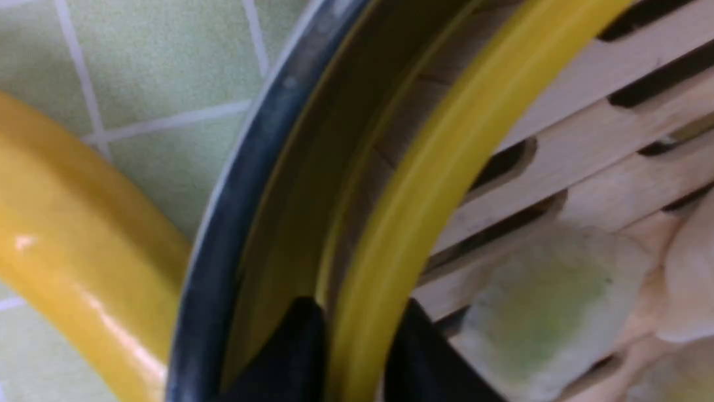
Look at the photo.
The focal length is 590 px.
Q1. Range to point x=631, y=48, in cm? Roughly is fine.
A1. 11 cm

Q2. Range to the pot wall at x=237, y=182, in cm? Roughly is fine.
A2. 9 cm

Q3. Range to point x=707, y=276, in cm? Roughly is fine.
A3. 12 cm

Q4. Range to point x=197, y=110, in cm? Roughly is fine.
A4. 14 cm

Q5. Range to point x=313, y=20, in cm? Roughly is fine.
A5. 8 cm

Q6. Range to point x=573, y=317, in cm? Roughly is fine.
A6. 12 cm

